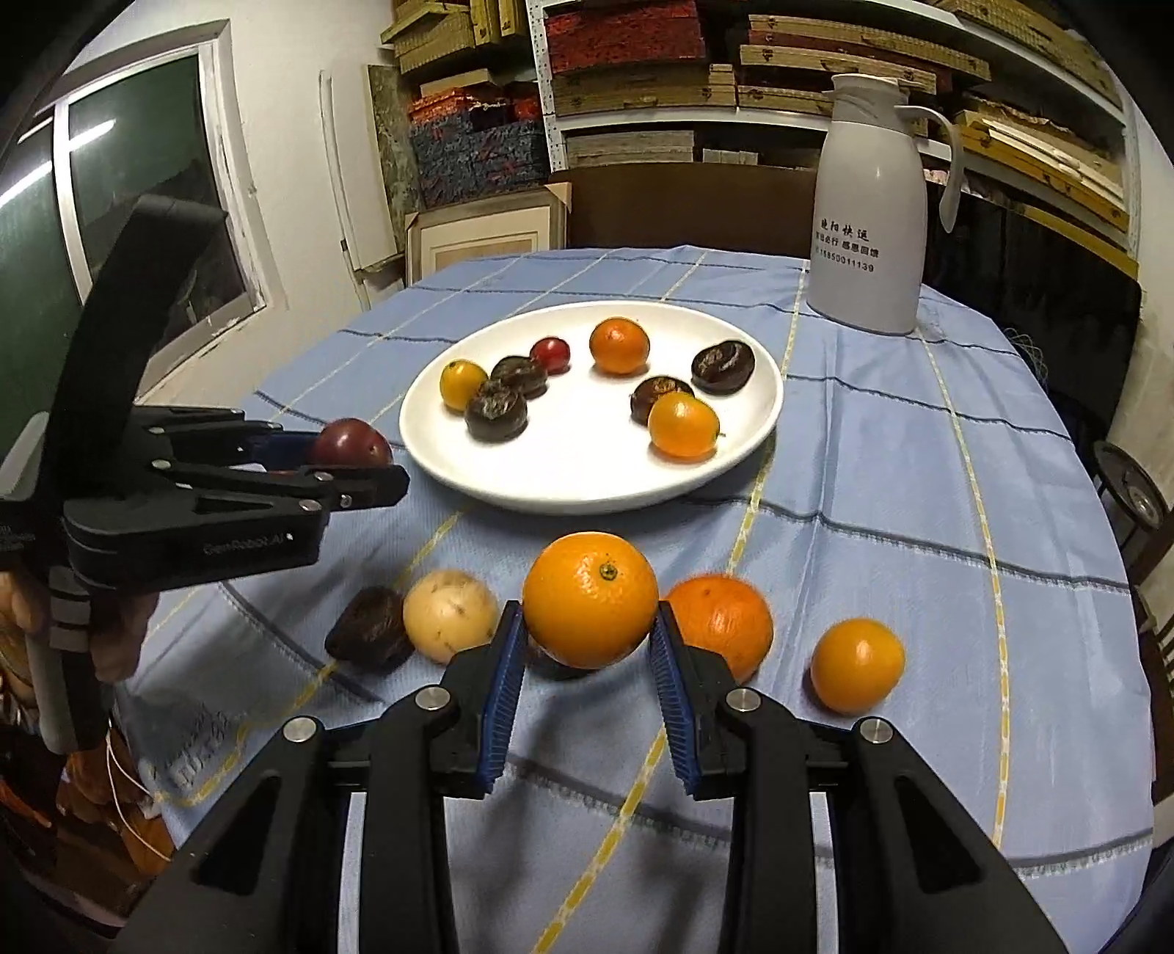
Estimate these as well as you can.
Question: How wide does the hand have to open to take the orange at x=588, y=591? Tell me briefly.
Answer: Somewhere near 1.3 inches.

Question: What's the depth to the orange at x=588, y=591? Tell me briefly.
Answer: It's about 4.0 inches away.

Question: How far are the white thermos jug at x=870, y=183 and the orange at x=588, y=591 from each other? Tell me briefly.
Answer: 18.8 inches or so.

Question: What's the depth of the dark fruit at x=723, y=369 in this frame? Tell me briefly.
Answer: 11.4 inches from the camera.

